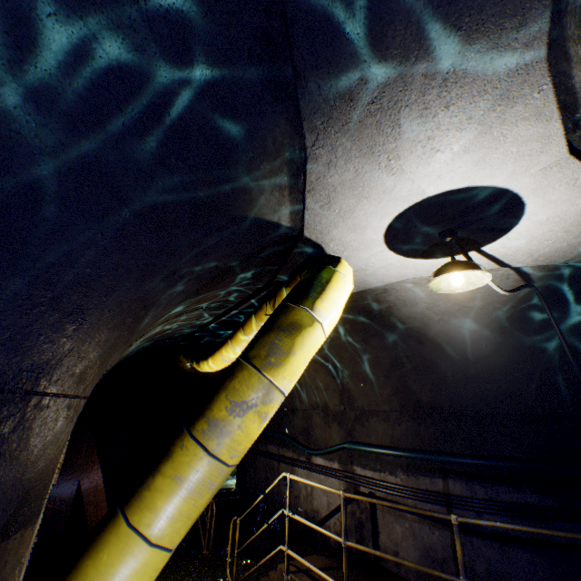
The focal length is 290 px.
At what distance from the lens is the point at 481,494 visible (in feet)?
13.0

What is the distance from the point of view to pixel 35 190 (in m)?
1.37

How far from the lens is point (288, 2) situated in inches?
47.6

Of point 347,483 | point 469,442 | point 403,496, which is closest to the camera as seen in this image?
point 469,442

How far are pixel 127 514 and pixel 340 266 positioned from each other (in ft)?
6.83

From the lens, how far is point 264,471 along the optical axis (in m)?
7.78

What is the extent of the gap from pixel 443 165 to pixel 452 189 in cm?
28

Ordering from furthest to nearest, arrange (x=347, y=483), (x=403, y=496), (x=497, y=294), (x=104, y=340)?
(x=347, y=483) → (x=403, y=496) → (x=497, y=294) → (x=104, y=340)

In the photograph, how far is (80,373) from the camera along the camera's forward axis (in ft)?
7.66

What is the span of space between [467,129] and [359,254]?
1.53 m

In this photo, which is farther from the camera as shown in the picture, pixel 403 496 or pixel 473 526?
pixel 403 496

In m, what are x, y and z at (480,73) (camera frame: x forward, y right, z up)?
(1.44, 0.94, 1.07)

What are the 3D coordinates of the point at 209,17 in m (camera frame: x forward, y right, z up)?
(1.28, -0.36, 1.20)

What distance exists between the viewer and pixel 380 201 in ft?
7.59

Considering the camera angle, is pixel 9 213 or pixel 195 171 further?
pixel 195 171

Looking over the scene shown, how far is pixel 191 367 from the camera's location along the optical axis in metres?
10.2

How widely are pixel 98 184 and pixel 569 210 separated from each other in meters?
3.38

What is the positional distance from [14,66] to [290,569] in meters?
6.06

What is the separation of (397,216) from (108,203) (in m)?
2.13

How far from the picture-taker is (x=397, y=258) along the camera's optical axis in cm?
315

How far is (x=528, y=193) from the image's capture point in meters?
2.19

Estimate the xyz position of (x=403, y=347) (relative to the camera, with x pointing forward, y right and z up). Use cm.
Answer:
(461, 179, -90)

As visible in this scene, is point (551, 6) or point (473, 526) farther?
point (473, 526)
